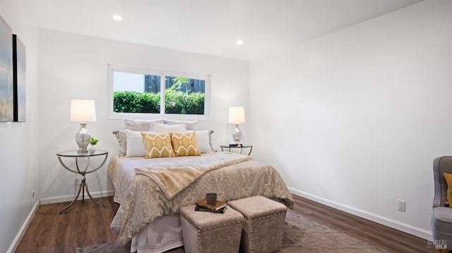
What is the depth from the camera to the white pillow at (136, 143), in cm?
339.8
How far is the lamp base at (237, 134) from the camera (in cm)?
470.7
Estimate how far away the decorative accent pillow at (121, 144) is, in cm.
361.6
